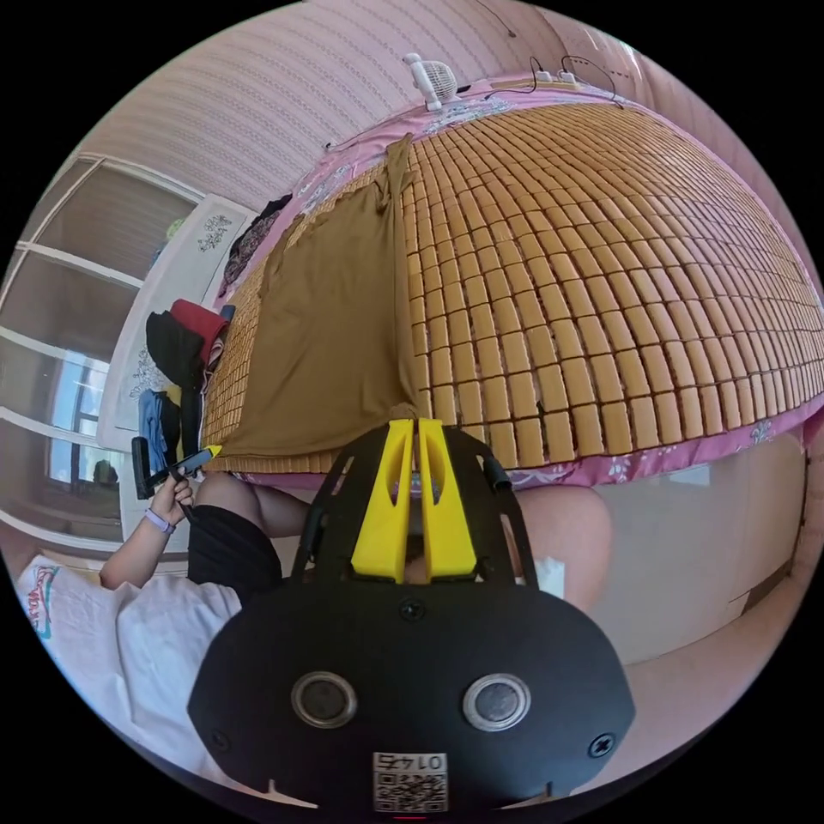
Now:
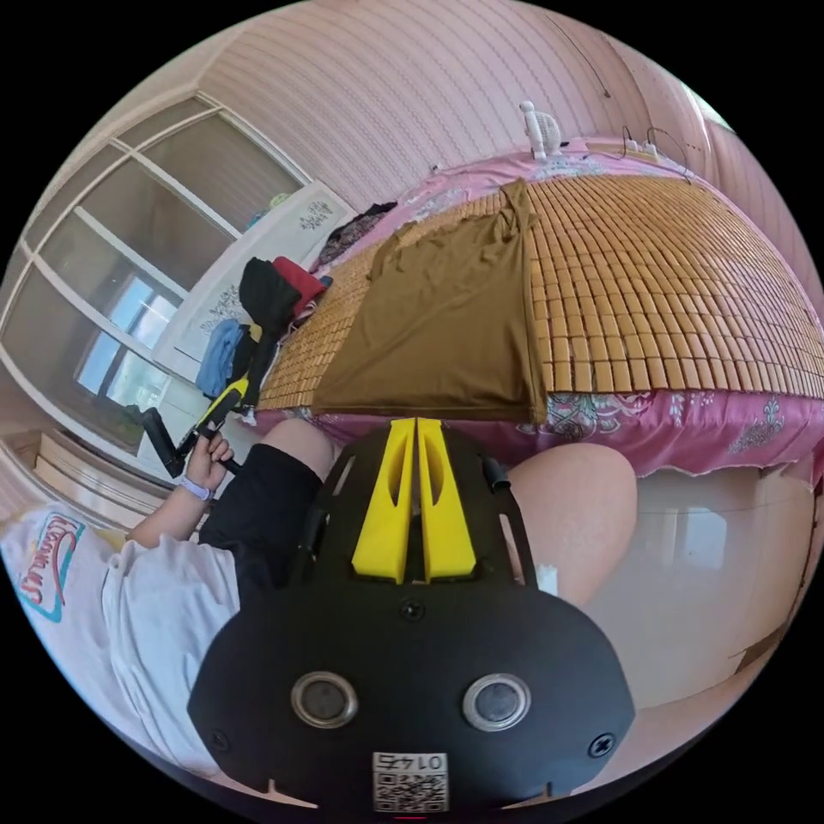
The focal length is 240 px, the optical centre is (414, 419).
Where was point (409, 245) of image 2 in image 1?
[292, 245]
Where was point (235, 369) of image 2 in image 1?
[168, 440]
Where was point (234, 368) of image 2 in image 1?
[167, 439]
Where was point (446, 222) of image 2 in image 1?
[325, 209]
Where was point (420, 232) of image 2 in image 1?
[303, 227]
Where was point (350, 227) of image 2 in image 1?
[247, 236]
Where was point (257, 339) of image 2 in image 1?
[178, 402]
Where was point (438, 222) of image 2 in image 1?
[319, 211]
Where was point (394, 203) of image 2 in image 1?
[289, 196]
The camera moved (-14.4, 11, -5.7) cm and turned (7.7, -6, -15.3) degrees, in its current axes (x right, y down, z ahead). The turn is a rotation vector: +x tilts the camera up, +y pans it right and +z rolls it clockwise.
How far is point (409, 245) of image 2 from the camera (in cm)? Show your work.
In image 1: (292, 245)
Lens distortion: too large to triangulate
Depth by eye ≈ 66.2 cm
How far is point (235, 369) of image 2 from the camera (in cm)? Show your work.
In image 1: (168, 440)
Lens distortion: too large to triangulate
Depth by eye ≈ 71.0 cm
